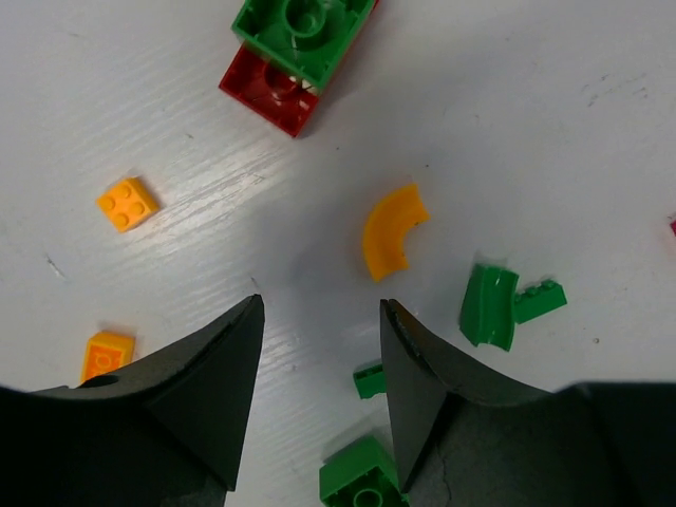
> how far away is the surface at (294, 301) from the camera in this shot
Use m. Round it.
It's roughly 0.18 m from the lens.
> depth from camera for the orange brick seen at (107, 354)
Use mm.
It's about 175 mm away.
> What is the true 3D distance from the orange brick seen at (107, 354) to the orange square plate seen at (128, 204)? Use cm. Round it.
Approximately 7 cm.
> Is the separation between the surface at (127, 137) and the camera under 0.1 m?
no
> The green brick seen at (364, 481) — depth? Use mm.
I'd estimate 184 mm.
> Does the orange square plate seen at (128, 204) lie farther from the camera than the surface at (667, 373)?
no
